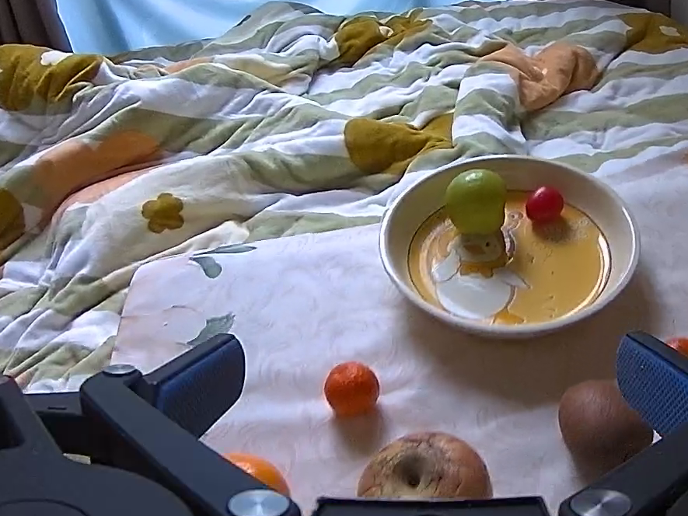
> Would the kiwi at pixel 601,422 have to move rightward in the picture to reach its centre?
no
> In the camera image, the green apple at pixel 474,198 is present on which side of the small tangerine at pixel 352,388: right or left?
right
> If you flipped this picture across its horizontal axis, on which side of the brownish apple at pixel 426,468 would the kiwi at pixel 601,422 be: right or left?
right
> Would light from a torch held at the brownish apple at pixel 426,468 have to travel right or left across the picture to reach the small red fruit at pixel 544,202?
right
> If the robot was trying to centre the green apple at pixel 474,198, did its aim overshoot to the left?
yes
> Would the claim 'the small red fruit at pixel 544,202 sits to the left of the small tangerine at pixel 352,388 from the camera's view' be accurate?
no
